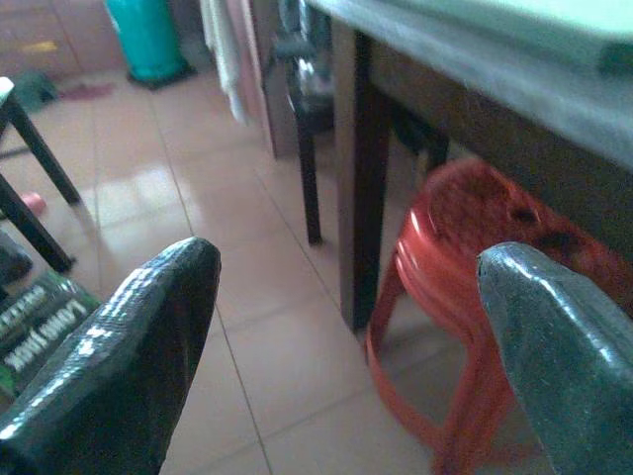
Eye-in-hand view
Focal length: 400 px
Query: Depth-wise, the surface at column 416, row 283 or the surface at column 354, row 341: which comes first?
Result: The surface at column 416, row 283
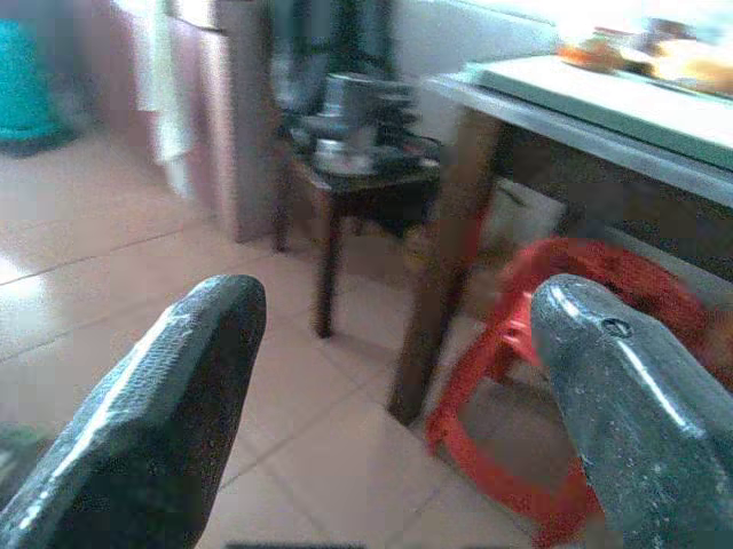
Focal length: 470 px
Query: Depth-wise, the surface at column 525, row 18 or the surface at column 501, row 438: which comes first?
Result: The surface at column 501, row 438
